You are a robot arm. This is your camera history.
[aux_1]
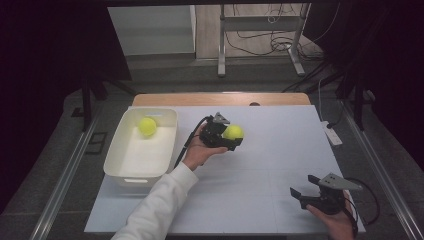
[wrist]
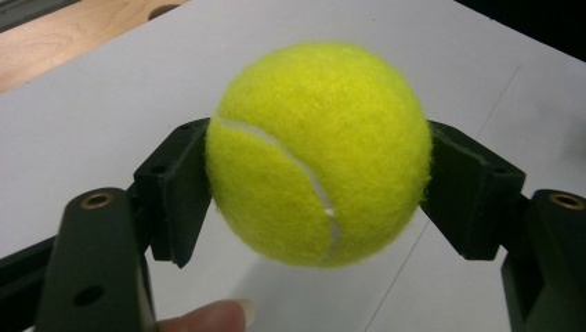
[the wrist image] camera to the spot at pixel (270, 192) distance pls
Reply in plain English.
Roughly 8.1 cm from the viewpoint.
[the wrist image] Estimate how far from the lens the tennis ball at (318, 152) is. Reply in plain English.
Estimated at 7.5 cm.
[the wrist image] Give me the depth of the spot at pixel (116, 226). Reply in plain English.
The depth is 6.5 cm.
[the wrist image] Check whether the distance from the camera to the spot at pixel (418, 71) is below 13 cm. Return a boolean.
false
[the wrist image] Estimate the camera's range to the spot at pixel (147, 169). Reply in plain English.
I'd estimate 7.7 cm.
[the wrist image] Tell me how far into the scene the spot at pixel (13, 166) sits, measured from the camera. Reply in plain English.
Approximately 19.5 cm.
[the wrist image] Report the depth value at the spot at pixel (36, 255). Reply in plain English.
The camera is 6.7 cm from the spot at pixel (36, 255).
